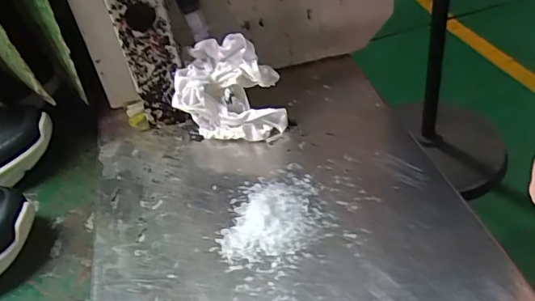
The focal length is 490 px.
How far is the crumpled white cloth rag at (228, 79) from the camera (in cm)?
37.5
